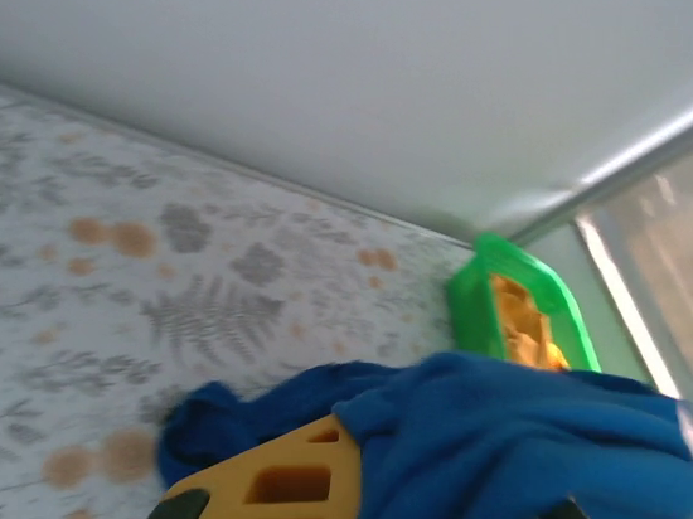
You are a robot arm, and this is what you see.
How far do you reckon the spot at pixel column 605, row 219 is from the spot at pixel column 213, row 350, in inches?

~28.4 in

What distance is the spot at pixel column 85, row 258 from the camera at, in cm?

~43.6 cm

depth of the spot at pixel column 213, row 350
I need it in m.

~0.474 m

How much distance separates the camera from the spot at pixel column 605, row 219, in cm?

~86.6 cm

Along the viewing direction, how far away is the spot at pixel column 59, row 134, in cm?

~47.8 cm

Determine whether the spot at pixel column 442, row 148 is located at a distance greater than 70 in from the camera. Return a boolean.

false

